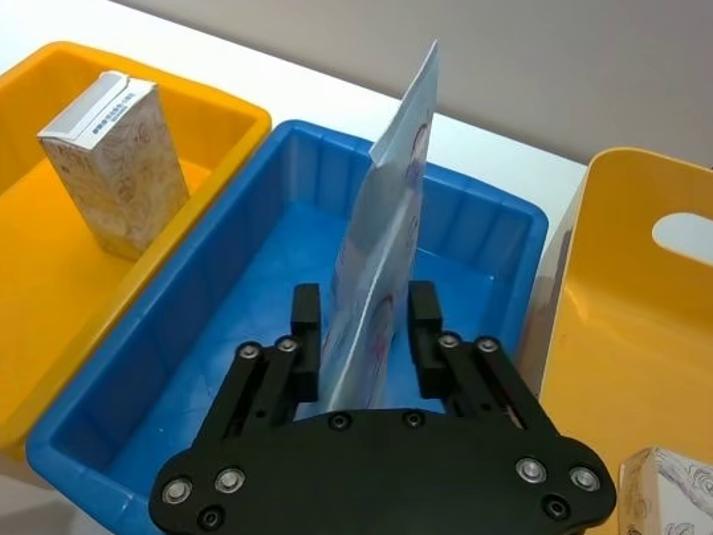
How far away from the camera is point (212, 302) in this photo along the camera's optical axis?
1.017 feet

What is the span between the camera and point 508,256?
0.338m

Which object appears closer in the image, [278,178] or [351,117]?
[278,178]

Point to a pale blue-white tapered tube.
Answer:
[378,276]

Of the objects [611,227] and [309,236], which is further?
[309,236]

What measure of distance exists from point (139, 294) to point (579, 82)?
35.4 cm

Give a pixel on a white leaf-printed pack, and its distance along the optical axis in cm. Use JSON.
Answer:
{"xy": [704, 506], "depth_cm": 26.4}

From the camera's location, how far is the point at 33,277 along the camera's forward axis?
32.4 centimetres

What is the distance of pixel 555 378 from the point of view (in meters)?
0.327

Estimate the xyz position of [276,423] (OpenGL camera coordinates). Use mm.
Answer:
(-21, -40, -135)

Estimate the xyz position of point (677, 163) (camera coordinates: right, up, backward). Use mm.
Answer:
(169, 55, -273)

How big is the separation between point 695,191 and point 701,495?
0.515 feet

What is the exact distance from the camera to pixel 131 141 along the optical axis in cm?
27.7

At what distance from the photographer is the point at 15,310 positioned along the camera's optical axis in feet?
1.021

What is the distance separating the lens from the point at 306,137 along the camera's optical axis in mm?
335

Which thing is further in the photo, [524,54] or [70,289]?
[524,54]

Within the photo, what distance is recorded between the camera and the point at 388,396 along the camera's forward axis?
30.8 centimetres

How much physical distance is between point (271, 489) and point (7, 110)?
0.341 metres

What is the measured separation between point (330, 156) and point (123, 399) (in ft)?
0.622
